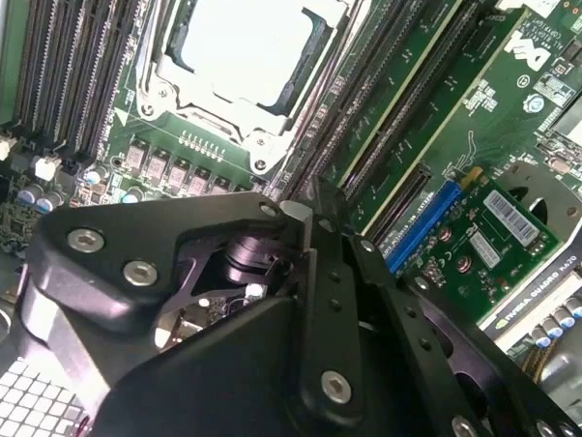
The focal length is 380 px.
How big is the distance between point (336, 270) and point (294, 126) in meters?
0.089

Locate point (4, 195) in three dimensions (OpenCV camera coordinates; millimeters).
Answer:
(-147, -12, 196)

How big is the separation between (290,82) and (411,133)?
5.5 cm

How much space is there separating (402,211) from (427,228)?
0.58 inches

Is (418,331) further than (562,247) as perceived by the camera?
No

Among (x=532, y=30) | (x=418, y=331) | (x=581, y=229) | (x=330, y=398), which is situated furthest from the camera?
(x=532, y=30)

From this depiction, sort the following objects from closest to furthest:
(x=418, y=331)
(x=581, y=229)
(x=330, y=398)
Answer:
(x=330, y=398)
(x=418, y=331)
(x=581, y=229)

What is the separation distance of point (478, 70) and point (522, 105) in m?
0.049

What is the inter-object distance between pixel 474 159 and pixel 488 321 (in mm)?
79

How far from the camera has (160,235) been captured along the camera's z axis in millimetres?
85

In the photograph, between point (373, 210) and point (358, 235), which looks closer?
point (358, 235)

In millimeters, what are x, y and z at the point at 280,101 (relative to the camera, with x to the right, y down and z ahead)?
(-4, -50, 163)

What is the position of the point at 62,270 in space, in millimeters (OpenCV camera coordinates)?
(-40, 9, 67)

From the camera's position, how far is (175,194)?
19.2cm

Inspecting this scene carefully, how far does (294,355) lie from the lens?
0.071 metres

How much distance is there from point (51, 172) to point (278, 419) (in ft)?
0.525

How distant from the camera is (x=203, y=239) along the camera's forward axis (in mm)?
96

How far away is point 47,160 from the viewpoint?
0.169 metres

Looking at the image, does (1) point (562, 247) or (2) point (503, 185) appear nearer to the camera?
(1) point (562, 247)

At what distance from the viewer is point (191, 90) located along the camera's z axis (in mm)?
162

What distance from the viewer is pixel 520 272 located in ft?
0.416

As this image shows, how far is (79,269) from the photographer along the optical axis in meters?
0.067

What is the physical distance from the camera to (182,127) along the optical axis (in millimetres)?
175
